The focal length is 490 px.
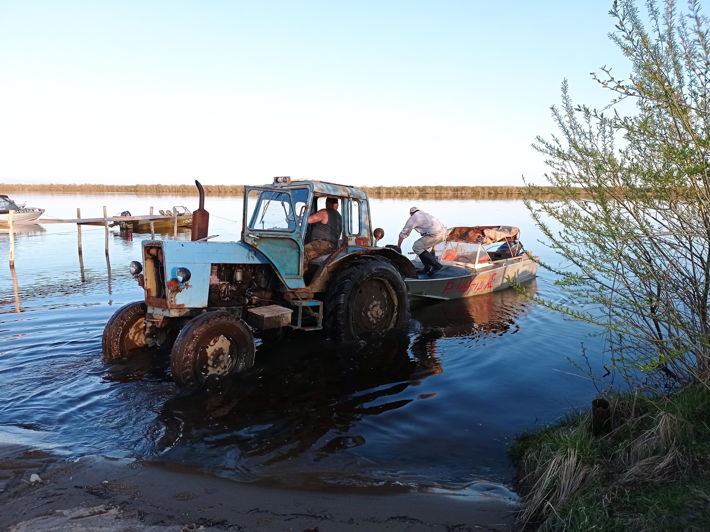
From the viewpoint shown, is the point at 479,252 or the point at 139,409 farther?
the point at 479,252

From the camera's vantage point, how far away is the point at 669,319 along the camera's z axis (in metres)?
3.80

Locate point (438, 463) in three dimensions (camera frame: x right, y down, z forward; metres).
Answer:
(0.64, 1.53, 3.74)

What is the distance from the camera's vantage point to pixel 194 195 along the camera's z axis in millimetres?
65760

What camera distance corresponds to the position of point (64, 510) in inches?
115

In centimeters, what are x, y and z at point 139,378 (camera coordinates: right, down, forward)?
(-234, 123, 527)

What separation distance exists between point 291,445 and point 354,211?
154 inches

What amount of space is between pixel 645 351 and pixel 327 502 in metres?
3.81

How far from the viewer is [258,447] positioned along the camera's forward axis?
12.7 feet

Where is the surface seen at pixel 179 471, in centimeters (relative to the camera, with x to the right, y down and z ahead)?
(-125, 147, 348)

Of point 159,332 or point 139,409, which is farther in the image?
point 159,332

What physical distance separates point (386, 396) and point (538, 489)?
2143 mm

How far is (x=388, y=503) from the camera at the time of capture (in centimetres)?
318

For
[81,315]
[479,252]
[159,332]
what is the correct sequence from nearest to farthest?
[159,332] → [81,315] → [479,252]

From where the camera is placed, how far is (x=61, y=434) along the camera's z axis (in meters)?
3.99

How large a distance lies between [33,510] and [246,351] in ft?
8.59

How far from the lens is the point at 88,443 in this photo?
3.84 meters

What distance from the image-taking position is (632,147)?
4144 millimetres

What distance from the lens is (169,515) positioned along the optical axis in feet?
9.57

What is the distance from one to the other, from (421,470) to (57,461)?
2.66 metres

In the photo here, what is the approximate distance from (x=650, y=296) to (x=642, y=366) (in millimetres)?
950

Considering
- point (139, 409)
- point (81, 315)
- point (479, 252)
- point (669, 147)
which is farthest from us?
point (479, 252)

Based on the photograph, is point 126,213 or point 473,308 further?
point 126,213
